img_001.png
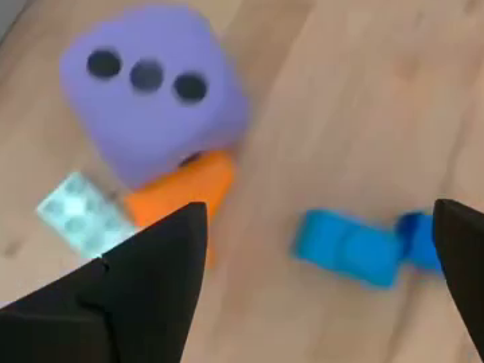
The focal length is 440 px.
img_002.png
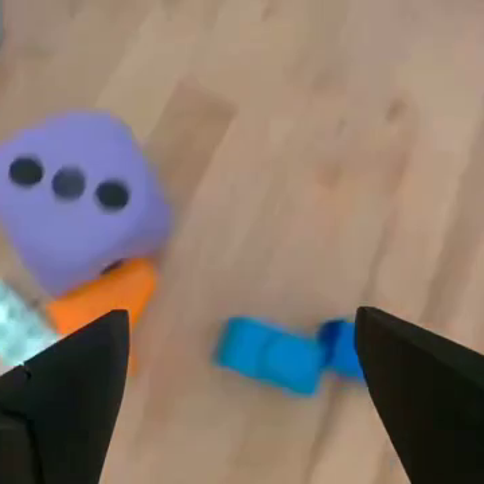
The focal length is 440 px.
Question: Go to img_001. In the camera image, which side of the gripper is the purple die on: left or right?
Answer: left

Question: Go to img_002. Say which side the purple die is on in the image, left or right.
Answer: left

